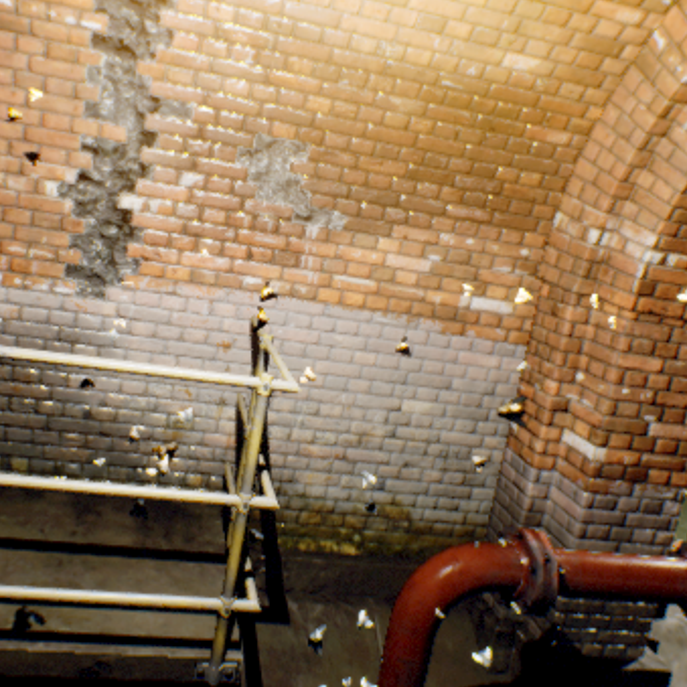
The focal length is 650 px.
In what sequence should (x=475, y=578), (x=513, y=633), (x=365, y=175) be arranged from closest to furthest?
(x=475, y=578) → (x=365, y=175) → (x=513, y=633)

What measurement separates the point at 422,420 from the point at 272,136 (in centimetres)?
209

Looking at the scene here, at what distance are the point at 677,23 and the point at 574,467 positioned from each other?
2511 millimetres

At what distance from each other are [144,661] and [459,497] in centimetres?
247

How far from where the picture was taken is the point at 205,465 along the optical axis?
4123 millimetres

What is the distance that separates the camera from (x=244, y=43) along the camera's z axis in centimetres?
326

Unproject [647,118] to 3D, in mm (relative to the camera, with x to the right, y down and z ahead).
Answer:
(1604, -1221, 3534)

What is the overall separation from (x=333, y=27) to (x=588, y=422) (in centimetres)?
269

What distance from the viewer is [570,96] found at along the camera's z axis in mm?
3752

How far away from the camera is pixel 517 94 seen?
3.70 metres

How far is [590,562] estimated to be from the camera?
10.9 feet

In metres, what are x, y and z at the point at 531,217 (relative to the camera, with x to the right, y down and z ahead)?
(1.17, -0.82, 4.18)

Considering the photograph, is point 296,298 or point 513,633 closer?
point 296,298

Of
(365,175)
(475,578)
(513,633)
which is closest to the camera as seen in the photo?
(475,578)

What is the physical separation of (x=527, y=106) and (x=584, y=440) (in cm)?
199

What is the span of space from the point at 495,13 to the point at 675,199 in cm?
136

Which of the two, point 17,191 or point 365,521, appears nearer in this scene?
point 17,191

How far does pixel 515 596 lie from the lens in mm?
3210

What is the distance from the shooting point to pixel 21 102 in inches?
127

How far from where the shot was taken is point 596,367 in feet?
13.2

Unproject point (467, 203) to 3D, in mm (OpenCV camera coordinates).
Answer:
(747, -886, 4038)

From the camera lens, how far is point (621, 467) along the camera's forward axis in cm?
405

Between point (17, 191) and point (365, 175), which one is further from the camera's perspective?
point (365, 175)
